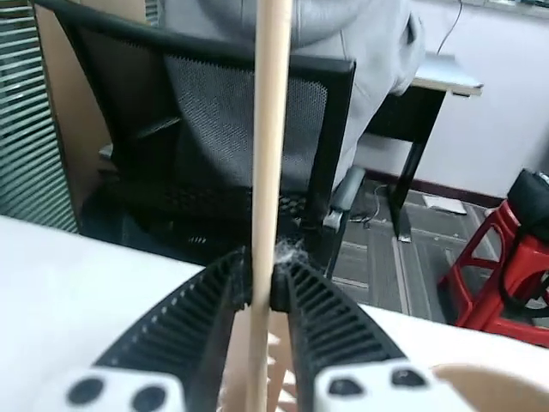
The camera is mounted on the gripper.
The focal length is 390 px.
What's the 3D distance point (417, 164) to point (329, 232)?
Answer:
126.3 cm
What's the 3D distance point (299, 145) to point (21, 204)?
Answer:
74.6 cm
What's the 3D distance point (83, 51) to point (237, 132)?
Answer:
27.5 cm
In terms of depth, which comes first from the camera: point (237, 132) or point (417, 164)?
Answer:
point (237, 132)
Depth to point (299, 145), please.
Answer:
61.1 cm
